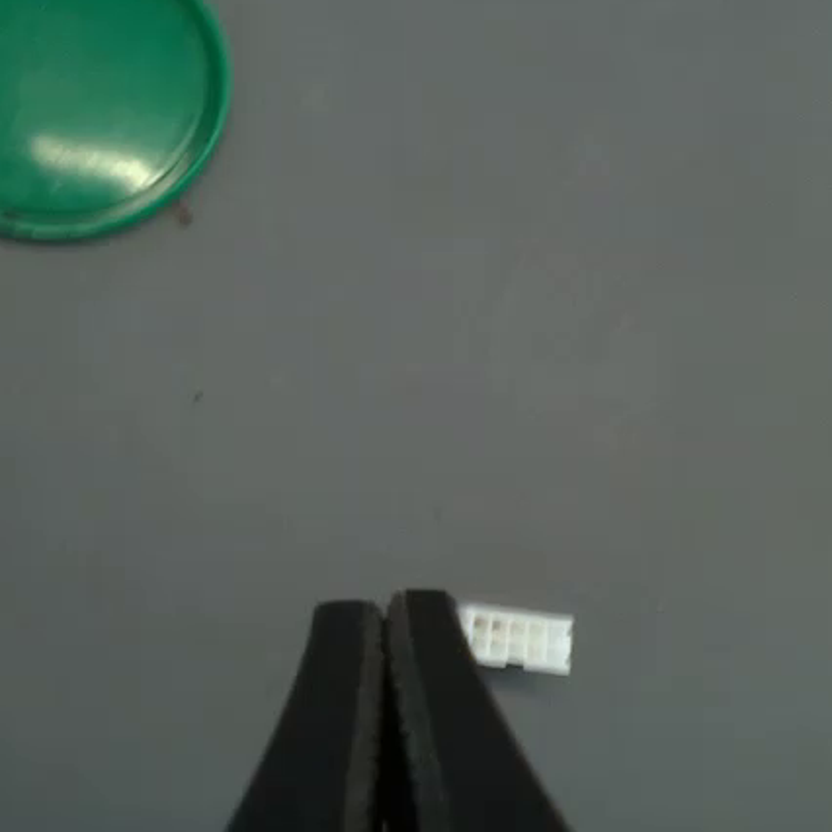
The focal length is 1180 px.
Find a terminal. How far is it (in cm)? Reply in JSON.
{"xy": [514, 637], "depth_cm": 28.9}
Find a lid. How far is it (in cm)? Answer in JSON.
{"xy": [51, 75], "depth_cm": 30.5}
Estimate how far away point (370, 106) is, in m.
0.317
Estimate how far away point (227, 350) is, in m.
0.299
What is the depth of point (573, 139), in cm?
32.2
